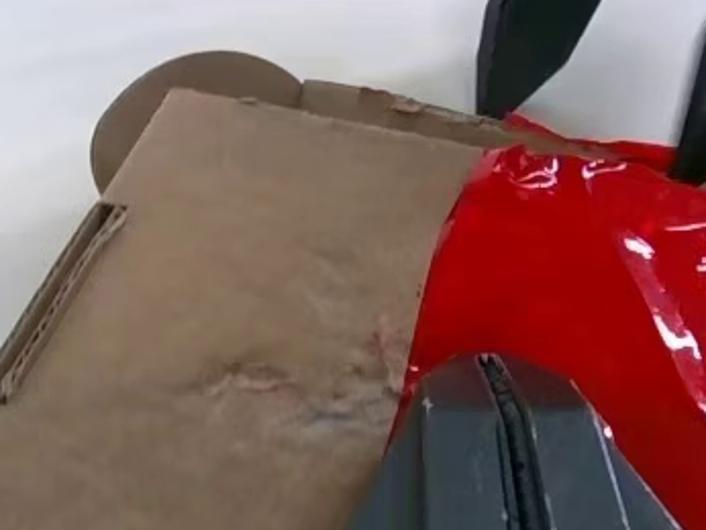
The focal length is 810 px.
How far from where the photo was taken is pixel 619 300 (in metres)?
0.105

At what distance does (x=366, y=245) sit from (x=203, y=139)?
1.30 inches

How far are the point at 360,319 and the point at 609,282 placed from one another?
3.4 centimetres

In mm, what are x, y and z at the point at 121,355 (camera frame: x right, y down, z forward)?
(-30, 12, 106)

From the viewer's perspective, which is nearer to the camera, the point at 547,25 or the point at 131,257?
the point at 131,257

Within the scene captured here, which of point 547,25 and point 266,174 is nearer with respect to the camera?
point 266,174

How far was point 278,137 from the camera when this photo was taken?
13.0 centimetres

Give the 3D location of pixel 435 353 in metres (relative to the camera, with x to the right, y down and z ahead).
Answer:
(0.011, 0.012, 0.104)

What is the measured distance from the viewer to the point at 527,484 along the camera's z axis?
6.4 centimetres

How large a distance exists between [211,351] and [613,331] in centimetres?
5.3

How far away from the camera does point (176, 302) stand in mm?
112

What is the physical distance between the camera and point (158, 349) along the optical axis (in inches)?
4.20

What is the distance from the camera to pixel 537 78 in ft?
0.678

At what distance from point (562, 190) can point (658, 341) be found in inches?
1.10

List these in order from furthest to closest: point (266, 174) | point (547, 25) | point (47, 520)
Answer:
point (547, 25), point (266, 174), point (47, 520)

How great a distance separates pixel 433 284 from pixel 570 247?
2.0 centimetres

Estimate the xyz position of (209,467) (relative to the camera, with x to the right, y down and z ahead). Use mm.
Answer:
(-17, 24, 96)

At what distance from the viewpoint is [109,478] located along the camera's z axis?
0.095 metres

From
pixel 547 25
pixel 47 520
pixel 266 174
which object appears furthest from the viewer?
pixel 547 25

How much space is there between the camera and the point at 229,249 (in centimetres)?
11.7

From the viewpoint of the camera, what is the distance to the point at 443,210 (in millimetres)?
120
